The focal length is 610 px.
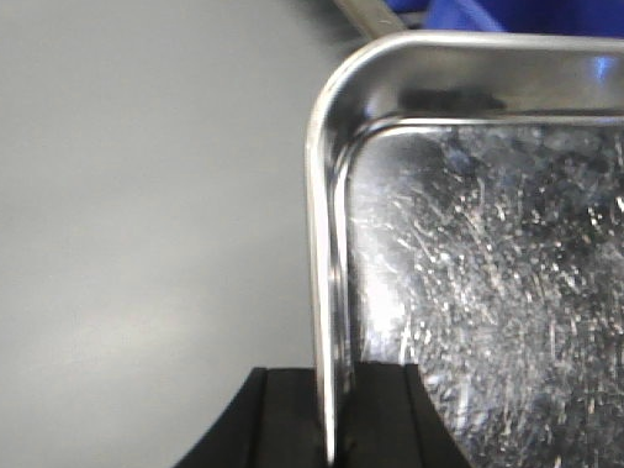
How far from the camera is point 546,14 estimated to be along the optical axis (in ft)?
5.55

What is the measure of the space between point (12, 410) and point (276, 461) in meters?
1.15

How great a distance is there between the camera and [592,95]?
0.17 m

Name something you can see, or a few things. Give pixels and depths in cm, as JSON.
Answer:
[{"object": "silver tray", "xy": [537, 267], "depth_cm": 15.6}]

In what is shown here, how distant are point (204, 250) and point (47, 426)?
16.50 inches

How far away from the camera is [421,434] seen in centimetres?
9.4

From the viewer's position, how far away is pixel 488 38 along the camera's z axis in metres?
0.15

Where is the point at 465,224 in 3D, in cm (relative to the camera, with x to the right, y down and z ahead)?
(3.9, -0.3, 15.5)

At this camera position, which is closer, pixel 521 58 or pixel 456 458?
pixel 456 458

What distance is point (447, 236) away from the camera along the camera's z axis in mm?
153

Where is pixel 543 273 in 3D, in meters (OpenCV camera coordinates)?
(0.059, 0.010, 0.156)

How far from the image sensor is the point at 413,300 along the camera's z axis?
0.15 metres

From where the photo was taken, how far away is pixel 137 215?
123.8cm

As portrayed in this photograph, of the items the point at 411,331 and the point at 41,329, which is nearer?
the point at 411,331

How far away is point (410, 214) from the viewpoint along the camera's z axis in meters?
0.15

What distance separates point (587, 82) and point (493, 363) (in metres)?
0.08

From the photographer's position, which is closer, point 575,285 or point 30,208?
point 575,285

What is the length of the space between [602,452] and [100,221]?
1.19 metres
